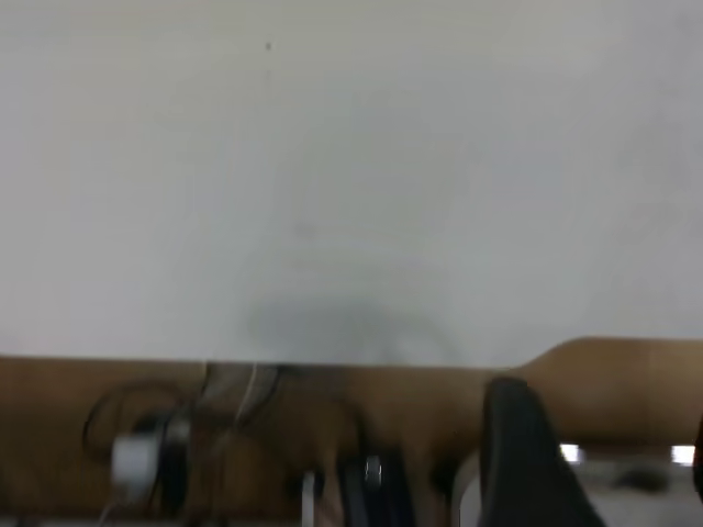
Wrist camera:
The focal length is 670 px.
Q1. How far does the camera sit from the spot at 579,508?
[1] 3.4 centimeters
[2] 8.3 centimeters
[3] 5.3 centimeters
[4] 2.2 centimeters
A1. 2

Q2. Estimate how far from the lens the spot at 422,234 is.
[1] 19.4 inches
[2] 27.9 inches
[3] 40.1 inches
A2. 1

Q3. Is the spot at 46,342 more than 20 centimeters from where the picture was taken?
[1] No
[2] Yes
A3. 2

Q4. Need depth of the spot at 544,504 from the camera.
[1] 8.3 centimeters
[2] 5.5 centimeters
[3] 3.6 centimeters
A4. 1

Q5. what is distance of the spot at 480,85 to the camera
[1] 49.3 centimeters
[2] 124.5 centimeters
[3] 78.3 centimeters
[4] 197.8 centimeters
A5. 1

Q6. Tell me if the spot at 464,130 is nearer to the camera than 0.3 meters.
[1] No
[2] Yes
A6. 1

